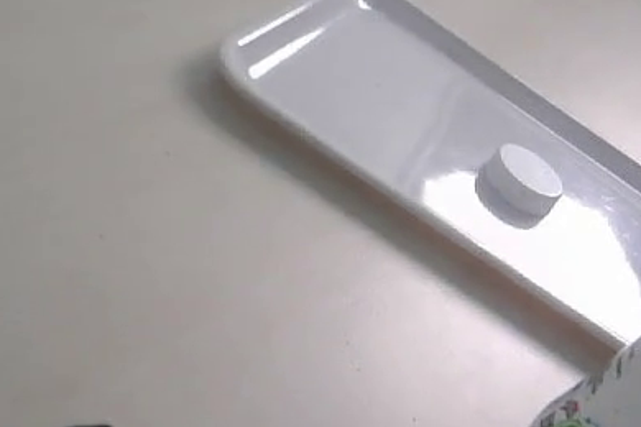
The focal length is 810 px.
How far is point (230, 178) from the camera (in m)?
0.302
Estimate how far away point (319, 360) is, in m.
0.261
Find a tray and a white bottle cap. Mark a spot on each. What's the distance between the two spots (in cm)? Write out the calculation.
Tray: pixel (368, 81), depth: about 40.5 cm
White bottle cap: pixel (518, 173), depth: about 38.4 cm
Offset across the image: about 8.8 cm
Depth offset = 40.5 - 38.4 = 2.1 cm
Total distance = sqrt(offset across the image^2 + depth offset^2) = sqrt(8.8^2 + 2.1^2) = 9.0 cm
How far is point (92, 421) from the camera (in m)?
0.206
